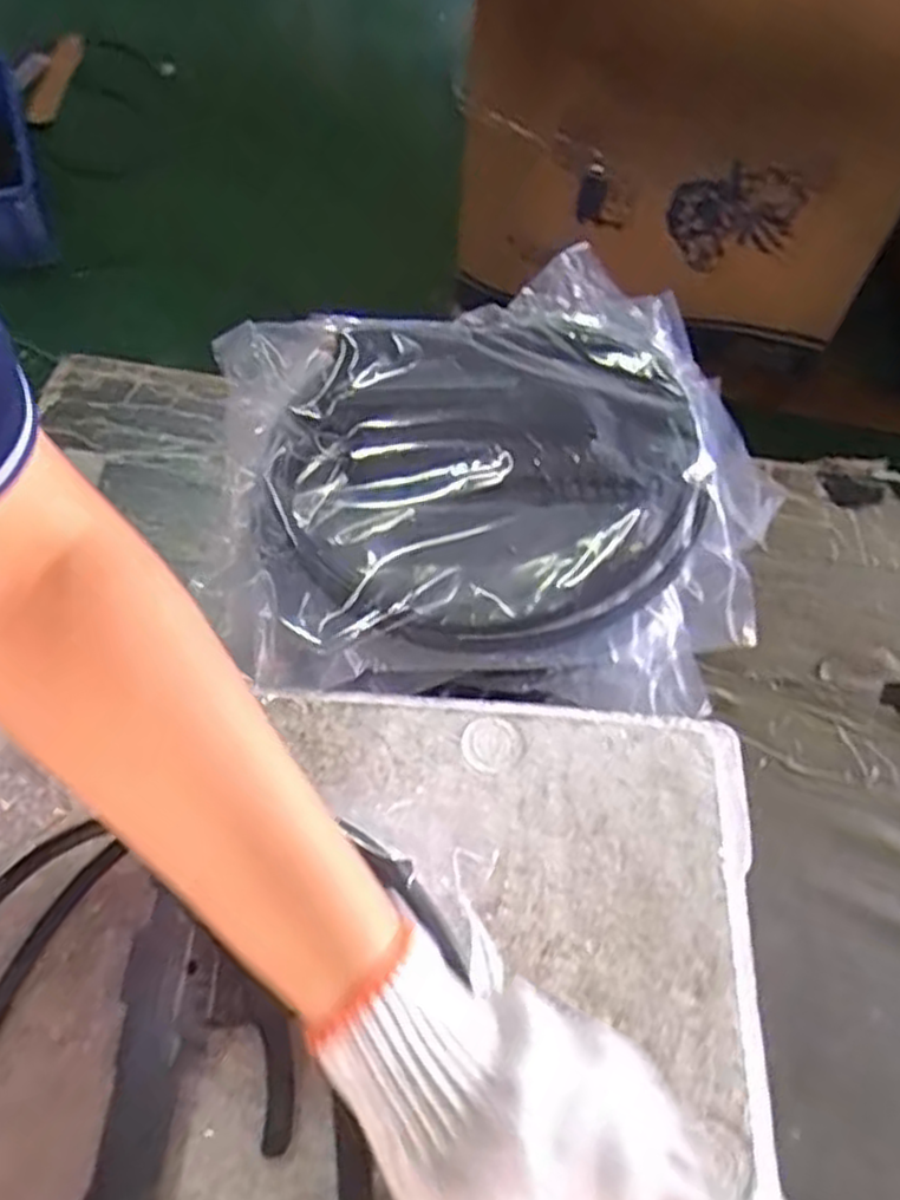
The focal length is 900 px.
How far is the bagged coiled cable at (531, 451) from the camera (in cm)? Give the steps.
Opposite edges: (224, 494), (780, 494)
Physical span ~ 33.0 cm
Span in pixels = 780 - 224 = 556 px
Distance = focal length * physical span / span in pixels = 900 * 33.0 / 556 = 53.4 cm
